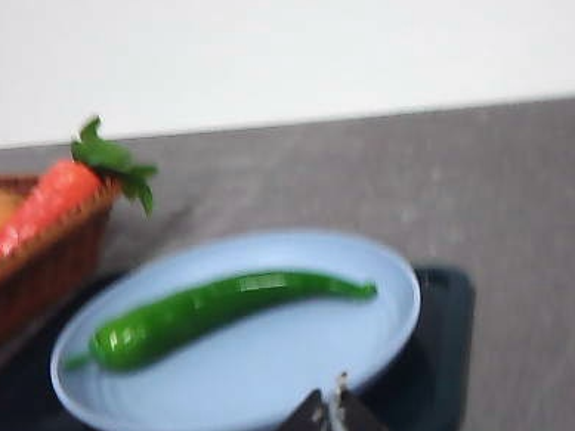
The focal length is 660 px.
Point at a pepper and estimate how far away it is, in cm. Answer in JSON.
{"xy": [132, 340], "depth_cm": 36.1}
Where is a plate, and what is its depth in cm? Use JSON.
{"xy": [223, 390], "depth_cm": 34.9}
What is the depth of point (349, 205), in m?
0.541
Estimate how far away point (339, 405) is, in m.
0.122
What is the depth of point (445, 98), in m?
0.723
